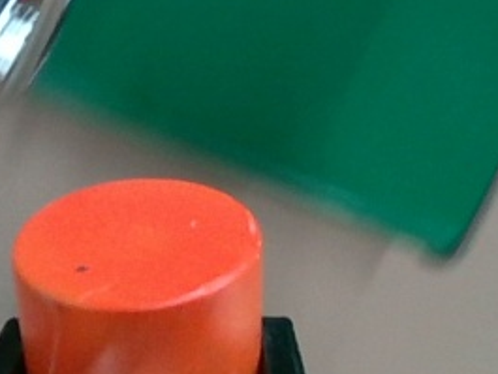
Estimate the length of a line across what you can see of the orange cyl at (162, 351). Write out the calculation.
Actual span ≈ 4.2 cm
Edges: (25, 351), (260, 351)
Span in pixels = 260 - 25 = 235 px
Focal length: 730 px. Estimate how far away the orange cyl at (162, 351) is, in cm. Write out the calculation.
Depth = focal length × actual span / span in pixels = 730 × 4.2 / 235 = 13.0 cm
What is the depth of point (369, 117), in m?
0.226
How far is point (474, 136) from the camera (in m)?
0.234
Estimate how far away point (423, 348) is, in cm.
32.7
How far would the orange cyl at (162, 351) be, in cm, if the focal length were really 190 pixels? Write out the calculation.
Depth = focal length × actual span / span in pixels = 190 × 4.2 / 235 = 3.4 cm
